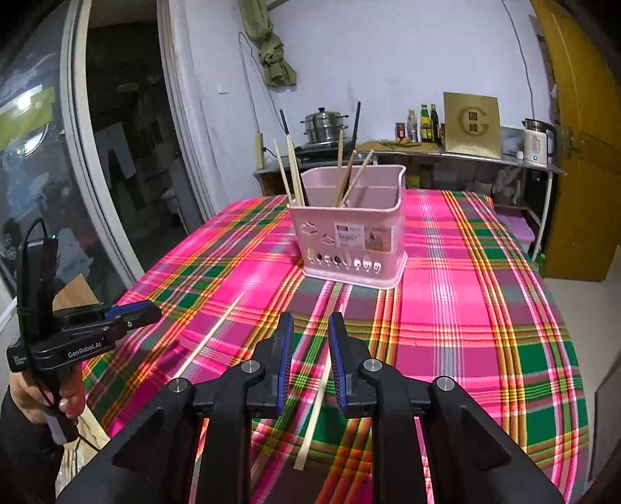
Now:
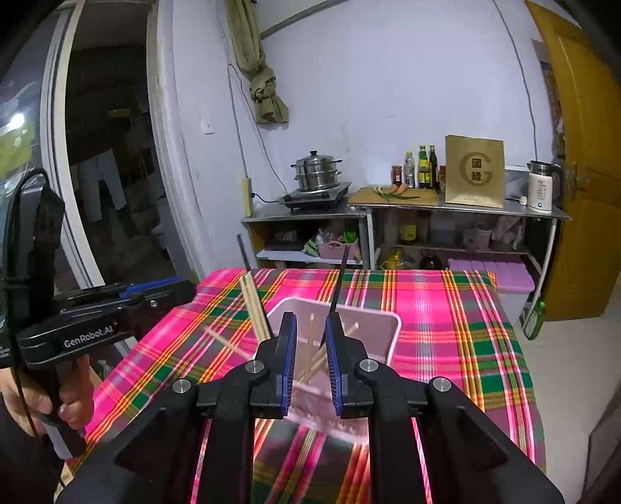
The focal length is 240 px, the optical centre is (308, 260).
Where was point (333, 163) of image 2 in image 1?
[340, 118]
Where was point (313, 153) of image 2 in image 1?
[321, 110]
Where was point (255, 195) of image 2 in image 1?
[266, 149]
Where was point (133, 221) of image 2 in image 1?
[141, 193]
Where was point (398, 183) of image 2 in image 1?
[402, 137]
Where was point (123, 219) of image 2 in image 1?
[132, 190]
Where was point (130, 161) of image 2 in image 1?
[138, 132]
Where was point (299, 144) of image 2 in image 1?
[307, 104]
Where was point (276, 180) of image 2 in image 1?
[285, 137]
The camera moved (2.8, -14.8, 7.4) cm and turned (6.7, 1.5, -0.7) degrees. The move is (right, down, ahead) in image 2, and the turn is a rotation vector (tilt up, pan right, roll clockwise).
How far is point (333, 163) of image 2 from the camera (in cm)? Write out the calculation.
Match in image 1: (340, 118)
Lens distortion: too large to triangulate
Depth by eye ≈ 125.2 cm
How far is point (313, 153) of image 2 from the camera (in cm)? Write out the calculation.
Match in image 1: (321, 110)
Lens distortion: too large to triangulate
Depth by eye ≈ 126.2 cm
